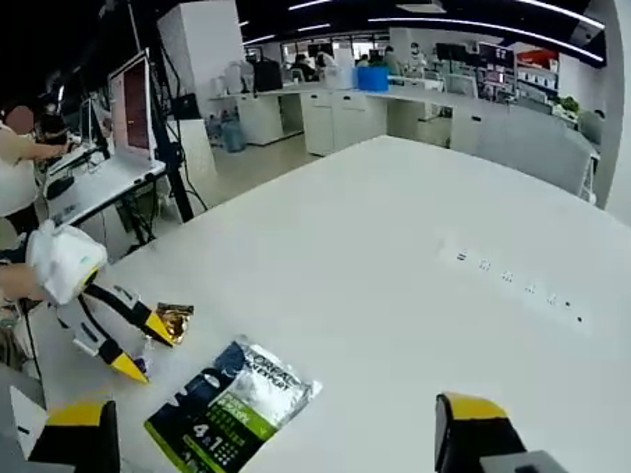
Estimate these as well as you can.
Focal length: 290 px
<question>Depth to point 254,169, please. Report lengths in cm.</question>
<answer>288.9 cm</answer>
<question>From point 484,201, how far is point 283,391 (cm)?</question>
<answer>56.4 cm</answer>
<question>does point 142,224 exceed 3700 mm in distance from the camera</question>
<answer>no</answer>
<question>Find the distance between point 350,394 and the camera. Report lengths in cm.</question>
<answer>25.3 cm</answer>
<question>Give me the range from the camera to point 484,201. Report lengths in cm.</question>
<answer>57.2 cm</answer>
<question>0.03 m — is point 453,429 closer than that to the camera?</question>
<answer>no</answer>
